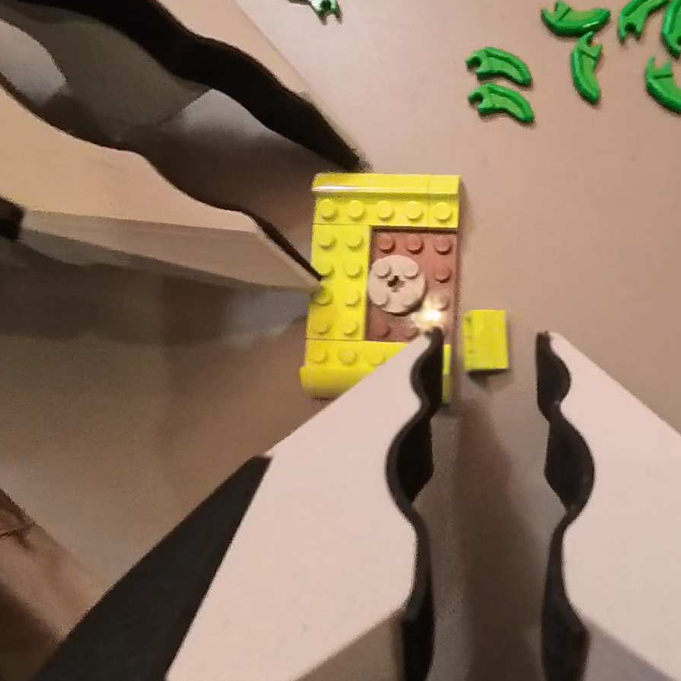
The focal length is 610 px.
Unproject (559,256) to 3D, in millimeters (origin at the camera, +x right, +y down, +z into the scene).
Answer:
(63, -23, 165)

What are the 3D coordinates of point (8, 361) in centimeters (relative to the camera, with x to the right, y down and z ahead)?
(-9.3, 0.8, 21.3)

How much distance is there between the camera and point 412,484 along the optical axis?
105 mm

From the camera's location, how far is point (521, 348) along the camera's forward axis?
164 millimetres

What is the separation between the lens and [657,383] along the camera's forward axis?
151 mm

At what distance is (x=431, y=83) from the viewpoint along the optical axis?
0.603 ft

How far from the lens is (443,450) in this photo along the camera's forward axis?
0.549ft

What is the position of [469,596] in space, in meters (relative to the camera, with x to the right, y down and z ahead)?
(0.036, 0.071, 0.159)

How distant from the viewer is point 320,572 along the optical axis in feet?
0.250

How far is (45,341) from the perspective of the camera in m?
0.210

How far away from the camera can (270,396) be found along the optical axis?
0.186m

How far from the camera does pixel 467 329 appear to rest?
0.542ft
